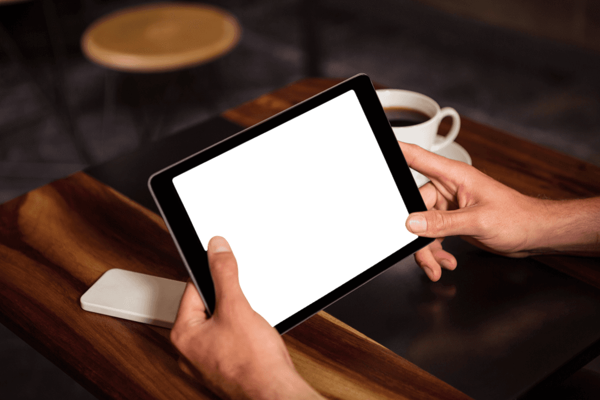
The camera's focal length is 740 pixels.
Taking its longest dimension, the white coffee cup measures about 106 mm.
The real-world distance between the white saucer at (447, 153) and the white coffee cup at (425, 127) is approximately 104 mm.
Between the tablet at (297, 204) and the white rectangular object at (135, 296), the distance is 197 mm.
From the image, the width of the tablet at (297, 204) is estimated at 231 mm.
